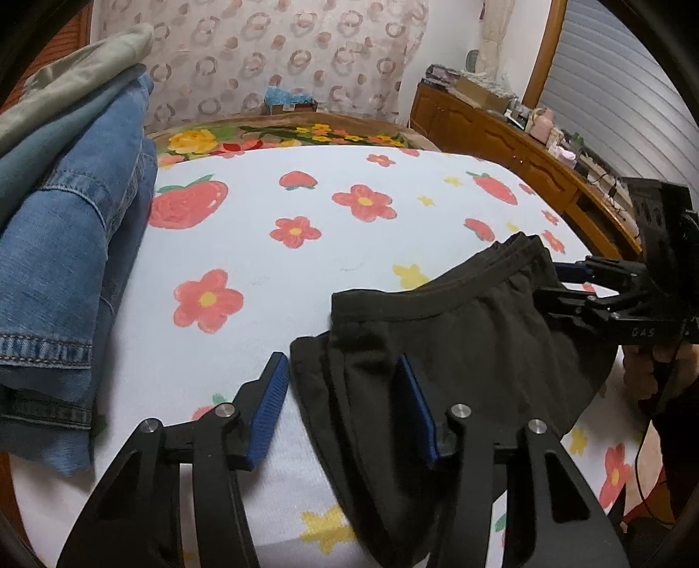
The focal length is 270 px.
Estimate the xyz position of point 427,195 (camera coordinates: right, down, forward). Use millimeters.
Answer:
(83, -99, 250)

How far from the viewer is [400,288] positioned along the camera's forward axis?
0.552 feet

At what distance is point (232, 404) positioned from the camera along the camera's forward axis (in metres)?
0.076

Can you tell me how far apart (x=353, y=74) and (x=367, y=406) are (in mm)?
2053

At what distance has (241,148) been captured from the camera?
80.2 cm

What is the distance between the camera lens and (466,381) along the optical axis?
0.416ft

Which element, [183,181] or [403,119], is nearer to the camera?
[183,181]

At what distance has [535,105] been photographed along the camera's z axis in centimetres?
113.8

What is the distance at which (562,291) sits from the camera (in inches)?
6.24

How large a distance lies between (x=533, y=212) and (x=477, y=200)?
0.382 feet

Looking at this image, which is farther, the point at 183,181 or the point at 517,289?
the point at 183,181

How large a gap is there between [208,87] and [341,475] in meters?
1.986

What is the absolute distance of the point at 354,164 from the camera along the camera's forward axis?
0.263 meters

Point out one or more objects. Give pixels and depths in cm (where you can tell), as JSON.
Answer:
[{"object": "folded dark charcoal fabric pants", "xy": [459, 349], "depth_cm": 13.9}, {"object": "grey slatted blind", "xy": [633, 88]}]

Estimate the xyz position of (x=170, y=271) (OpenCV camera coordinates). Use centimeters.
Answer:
(-11.2, -1.4, 14.5)

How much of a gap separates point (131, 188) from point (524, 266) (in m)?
0.290

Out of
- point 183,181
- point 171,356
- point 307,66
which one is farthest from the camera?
point 307,66

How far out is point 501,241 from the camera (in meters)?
0.229
